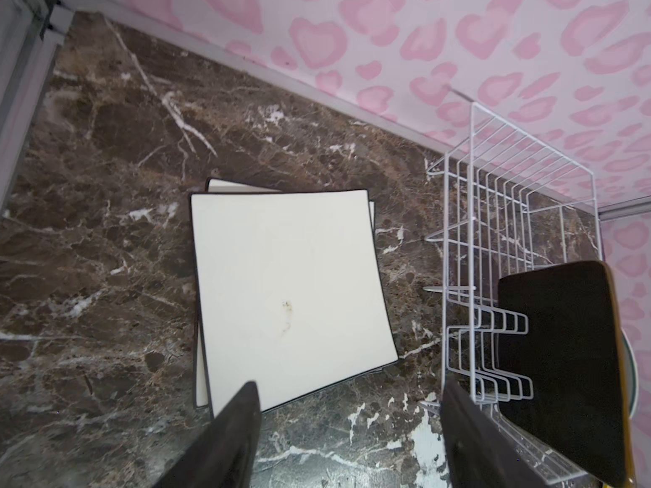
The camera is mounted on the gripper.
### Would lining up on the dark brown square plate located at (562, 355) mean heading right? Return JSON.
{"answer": true}

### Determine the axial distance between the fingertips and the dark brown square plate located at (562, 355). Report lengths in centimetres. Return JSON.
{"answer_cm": 17.5}

